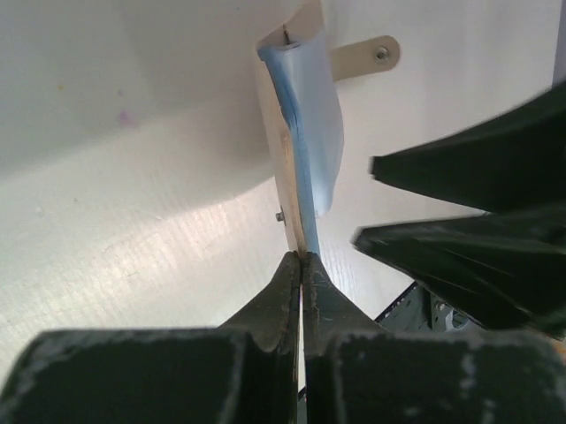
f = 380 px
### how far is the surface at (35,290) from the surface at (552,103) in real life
roughly 9.8 inches

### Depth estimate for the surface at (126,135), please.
roughly 7.4 inches

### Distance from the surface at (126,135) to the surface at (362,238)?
roughly 4.8 inches

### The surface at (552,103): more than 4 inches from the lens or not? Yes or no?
yes

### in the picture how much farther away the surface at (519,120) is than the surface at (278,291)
roughly 2.7 inches

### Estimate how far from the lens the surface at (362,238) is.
roughly 6.9 inches

